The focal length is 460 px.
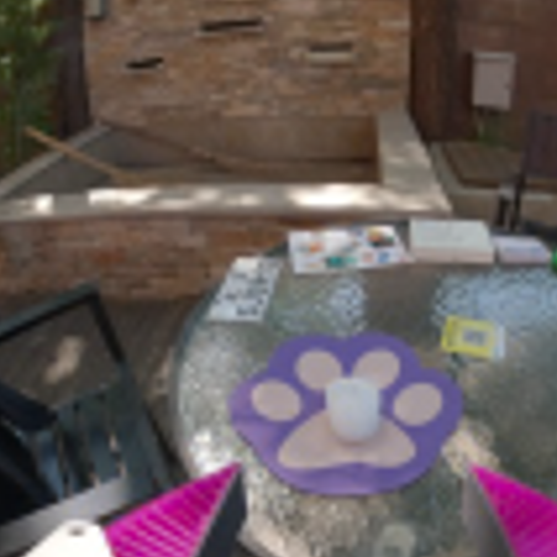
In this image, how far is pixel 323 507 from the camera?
1.357ft

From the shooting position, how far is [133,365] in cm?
177.6

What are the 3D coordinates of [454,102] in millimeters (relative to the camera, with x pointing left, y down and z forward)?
(-1315, -1394, 3204)

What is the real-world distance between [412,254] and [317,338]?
0.289 metres

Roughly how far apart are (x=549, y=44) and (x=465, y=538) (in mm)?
3781

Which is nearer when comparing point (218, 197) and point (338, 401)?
point (338, 401)

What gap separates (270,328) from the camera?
665 millimetres

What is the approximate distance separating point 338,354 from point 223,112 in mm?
3200

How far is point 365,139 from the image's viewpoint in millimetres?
3358

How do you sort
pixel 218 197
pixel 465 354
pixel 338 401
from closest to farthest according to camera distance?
pixel 338 401
pixel 465 354
pixel 218 197

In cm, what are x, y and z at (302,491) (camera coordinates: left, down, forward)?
(-1.8, 21.4, 43.1)

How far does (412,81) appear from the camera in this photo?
3046 millimetres

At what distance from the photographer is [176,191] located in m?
1.962

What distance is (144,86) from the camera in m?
3.397

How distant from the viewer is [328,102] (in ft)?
10.719

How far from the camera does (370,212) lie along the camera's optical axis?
1.690 metres

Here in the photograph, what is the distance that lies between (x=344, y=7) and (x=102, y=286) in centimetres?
245.0

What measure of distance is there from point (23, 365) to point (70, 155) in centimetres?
177.1

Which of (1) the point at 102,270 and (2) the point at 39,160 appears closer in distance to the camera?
(1) the point at 102,270

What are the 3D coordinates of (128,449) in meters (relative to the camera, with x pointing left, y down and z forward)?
(0.315, 0.337, 0.856)

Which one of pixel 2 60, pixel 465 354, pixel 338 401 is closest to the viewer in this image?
pixel 338 401

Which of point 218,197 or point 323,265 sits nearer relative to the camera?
point 323,265

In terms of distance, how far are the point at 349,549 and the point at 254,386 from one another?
0.242m
